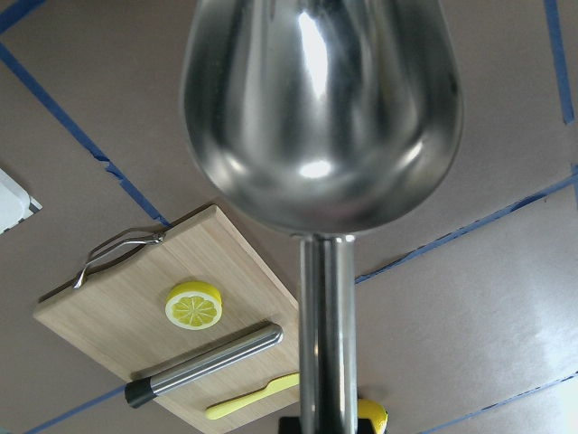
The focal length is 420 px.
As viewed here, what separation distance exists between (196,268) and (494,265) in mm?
354

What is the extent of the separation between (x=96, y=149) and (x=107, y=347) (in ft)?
0.810

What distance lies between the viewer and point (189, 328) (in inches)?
18.17

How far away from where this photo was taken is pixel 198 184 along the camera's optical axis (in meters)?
0.399

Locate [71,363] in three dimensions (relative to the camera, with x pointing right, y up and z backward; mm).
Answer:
(-273, -184, -520)

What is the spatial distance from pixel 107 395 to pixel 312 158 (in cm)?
58.8

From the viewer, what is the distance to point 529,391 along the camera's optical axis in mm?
687

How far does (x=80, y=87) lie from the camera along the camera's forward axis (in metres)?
0.336

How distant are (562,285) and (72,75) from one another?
60.4cm

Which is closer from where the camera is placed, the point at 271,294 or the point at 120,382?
the point at 271,294

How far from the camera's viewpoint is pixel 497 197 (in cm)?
44.9

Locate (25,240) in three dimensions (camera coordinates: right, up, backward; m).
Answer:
(-0.261, -0.025, -0.412)

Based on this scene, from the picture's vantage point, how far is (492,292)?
1.760 feet

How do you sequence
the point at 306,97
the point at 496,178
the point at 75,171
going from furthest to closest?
the point at 496,178, the point at 75,171, the point at 306,97

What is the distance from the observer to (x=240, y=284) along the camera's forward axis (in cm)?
45.5

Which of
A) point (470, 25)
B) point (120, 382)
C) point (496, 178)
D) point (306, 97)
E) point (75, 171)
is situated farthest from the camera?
point (120, 382)

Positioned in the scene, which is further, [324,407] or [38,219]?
[38,219]

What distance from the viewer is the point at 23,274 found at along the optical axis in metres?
0.434

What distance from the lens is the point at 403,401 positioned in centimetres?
66.1

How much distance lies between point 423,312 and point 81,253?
413 millimetres

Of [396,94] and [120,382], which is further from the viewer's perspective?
[120,382]

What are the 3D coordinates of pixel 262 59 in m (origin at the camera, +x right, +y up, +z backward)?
(-0.007, 0.037, -0.100)
